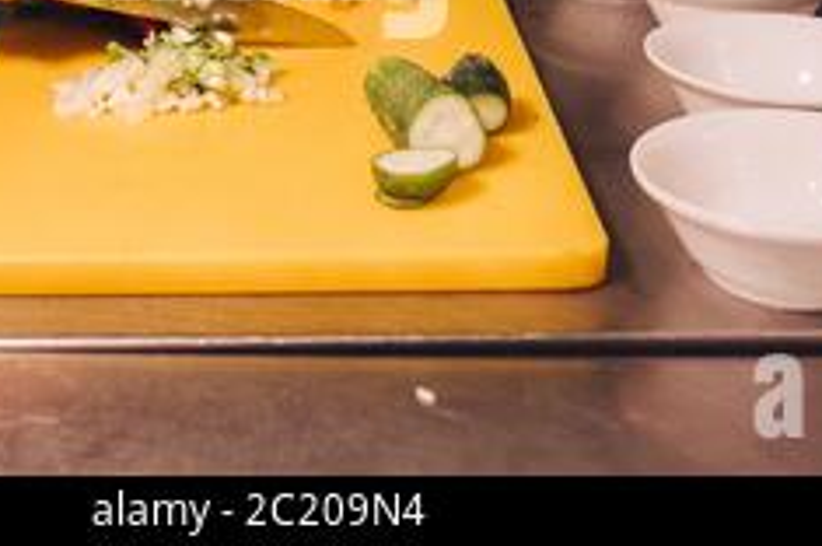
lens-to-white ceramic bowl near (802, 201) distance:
1.17 m
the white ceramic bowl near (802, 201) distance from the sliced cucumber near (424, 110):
0.19 m
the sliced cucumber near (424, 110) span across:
0.04 m
